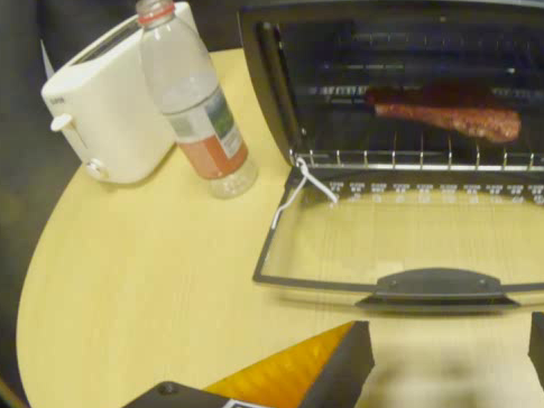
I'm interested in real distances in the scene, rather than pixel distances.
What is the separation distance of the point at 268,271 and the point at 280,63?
18.2 cm

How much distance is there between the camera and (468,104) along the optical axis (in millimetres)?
245

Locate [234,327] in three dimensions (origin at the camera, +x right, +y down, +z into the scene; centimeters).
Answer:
(-4.1, 11.6, 29.3)

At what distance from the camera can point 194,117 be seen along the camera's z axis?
12.14 inches

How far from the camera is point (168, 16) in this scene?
0.246 metres

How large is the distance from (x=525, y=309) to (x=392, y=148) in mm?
196

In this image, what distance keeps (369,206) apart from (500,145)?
13.4 cm

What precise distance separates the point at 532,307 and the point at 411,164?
0.177m

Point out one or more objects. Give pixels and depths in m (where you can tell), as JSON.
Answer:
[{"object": "wooden counter", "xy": [138, 283]}, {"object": "electric oven", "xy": [459, 80]}, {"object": "plastic bottle", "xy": [192, 96], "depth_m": 0.294}, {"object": "white toaster", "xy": [104, 103]}]

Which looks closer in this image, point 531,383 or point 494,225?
point 531,383

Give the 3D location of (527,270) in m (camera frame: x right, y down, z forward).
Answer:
(0.192, 0.067, 0.224)

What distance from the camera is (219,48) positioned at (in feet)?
2.172

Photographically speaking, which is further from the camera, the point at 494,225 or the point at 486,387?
the point at 494,225

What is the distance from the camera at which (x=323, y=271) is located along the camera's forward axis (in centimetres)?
29.2

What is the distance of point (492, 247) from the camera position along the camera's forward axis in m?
0.249

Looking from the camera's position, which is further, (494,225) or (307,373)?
(494,225)

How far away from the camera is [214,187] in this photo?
1.241ft

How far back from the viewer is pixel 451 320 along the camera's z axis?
230 millimetres
